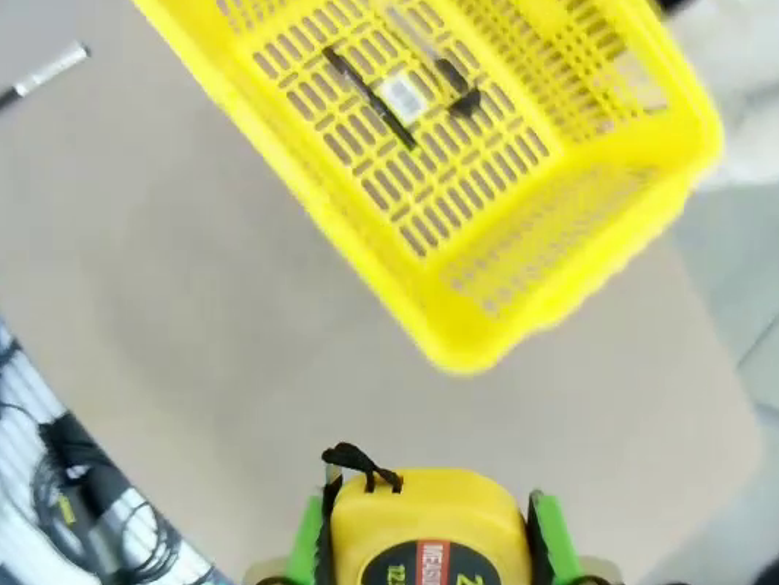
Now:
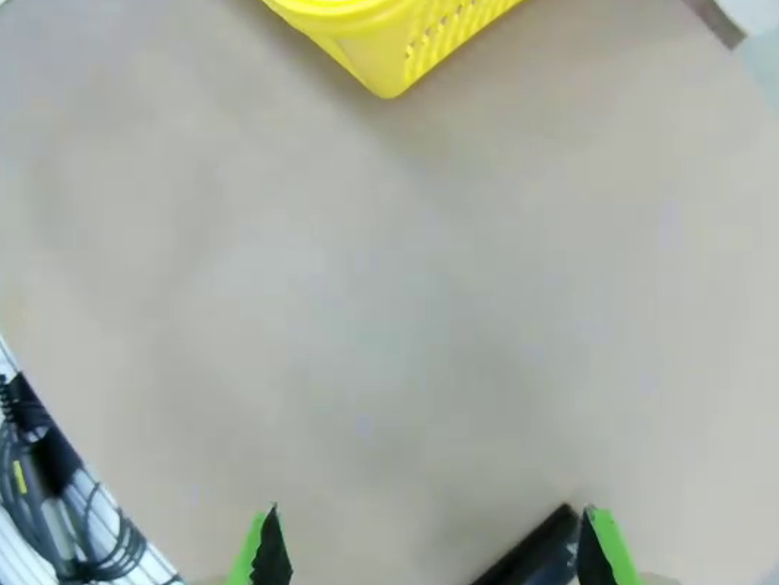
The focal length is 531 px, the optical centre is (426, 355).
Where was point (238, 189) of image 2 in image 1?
[303, 333]
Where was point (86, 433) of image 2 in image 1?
[171, 498]
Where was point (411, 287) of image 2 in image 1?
[425, 409]
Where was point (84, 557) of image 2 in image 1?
[121, 568]
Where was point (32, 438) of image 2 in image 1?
[72, 474]
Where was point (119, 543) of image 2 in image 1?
[153, 554]
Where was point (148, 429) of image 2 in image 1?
[227, 496]
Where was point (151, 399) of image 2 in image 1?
[230, 477]
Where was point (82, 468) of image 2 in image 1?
[121, 498]
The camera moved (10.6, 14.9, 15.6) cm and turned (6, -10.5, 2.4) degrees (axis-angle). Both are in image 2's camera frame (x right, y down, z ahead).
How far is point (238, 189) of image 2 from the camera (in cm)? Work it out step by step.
In image 1: (303, 333)
Lens distortion: too large to triangulate
Depth ≈ 33.8 cm
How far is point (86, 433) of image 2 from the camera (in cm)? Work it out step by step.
In image 1: (171, 498)
Lens distortion: too large to triangulate
Depth ≈ 35.9 cm
